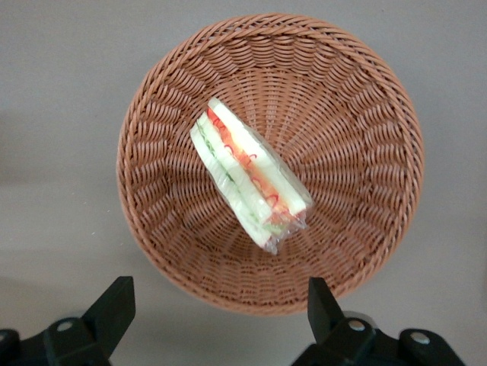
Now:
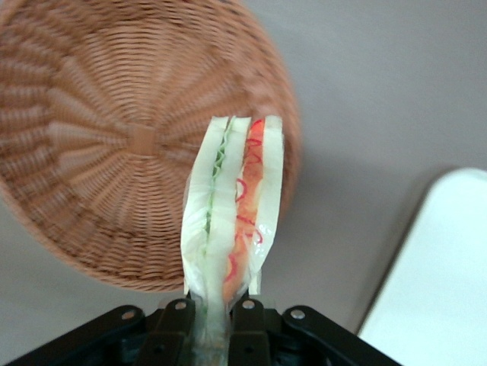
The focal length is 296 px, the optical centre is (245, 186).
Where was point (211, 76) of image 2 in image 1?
[312, 99]
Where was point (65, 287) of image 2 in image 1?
[210, 338]
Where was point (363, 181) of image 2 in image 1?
[463, 146]
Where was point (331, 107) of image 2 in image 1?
[418, 93]
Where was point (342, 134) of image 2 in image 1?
[434, 112]
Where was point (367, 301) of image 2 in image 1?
out of view
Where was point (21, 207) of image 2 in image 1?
[176, 269]
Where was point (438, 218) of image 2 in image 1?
out of view
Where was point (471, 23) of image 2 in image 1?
out of view
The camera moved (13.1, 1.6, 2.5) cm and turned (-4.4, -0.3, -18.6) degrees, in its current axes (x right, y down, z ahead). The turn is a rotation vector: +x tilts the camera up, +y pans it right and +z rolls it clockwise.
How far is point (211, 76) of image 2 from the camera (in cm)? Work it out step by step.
In image 1: (312, 99)
Lens distortion: small
Corrected for the turn = (312, 99) rotated by (4.4, 0.3, 18.6) degrees = (344, 101)
Disparity in x = 344 - 211 = 133 px
Pixels from centre = 344 - 245 = 99 px
Depth = (focal length * move right - pixels from centre * move ahead) / disparity = (296 * 13.1 - 99 * 2.5) / 133 = (3877.6 - 247.5) / 133 = 3630.1 / 133 = 27.3 cm
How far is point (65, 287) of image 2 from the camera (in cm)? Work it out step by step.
In image 1: (210, 338)
Lens distortion: small
Corrected for the turn = (210, 338) rotated by (4.4, 0.3, 18.6) degrees = (171, 293)
Disparity in x = 171 - 65 = 106 px
Pixels from centre = 171 - 245 = -74 px
Depth = (focal length * move right - pixels from centre * move ahead) / disparity = (296 * 13.1 - (-74) * 2.5) / 106 = (3877.6 - (-185)) / 106 = 4062.6 / 106 = 38.3 cm
